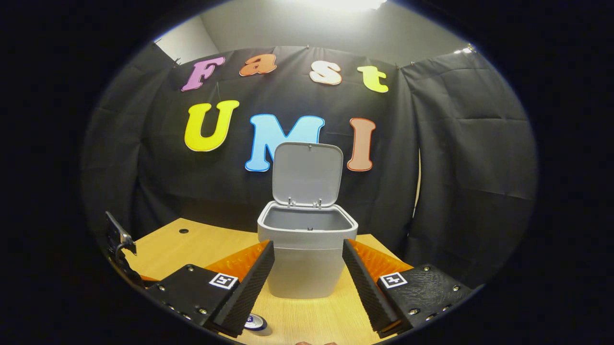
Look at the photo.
> Tell me the coordinates of the lid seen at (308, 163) in the camera's frame of reference, where the axes are x right, y up, z backward, in cm.
(-0.1, 4.3, -41.6)
